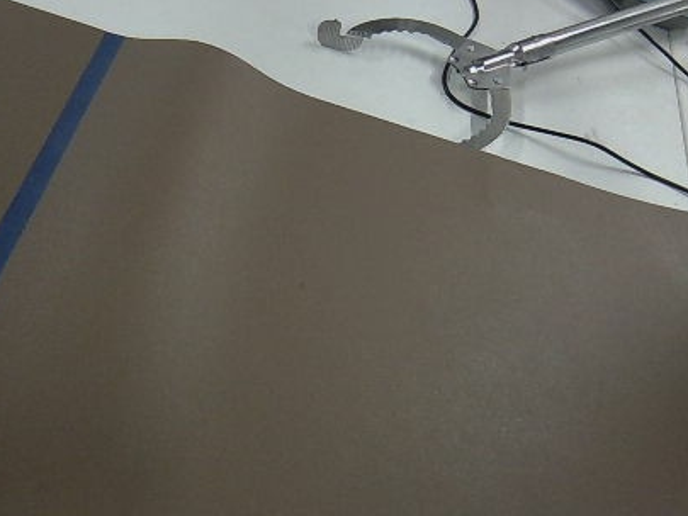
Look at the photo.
**Less than 60cm from the camera: is that where pixel (99,102) is? Answer yes or no.**
yes

**Can you tell how far pixel (304,68) is from the camera? I need it in cm.**
approx. 58.1cm

**I'd like the distance from the camera to pixel (602,316). I need it in cm.**
approx. 37.4cm

**Report the depth value at pixel (94,494). I need it in cm.**
approx. 26.4cm

**does the camera sit more than 40cm from pixel (564,99)
Answer yes or no.**
yes

**For the log: distance between pixel (99,102) and pixel (153,126)? I need it in cm.**
approx. 2.8cm

**How far away does pixel (55,302) sit from the point where this was shot? I need it in cm.**
approx. 30.1cm

**In this photo, does pixel (153,126) lie less than 20cm from the point the shot was taken from? Answer yes or no.**
no

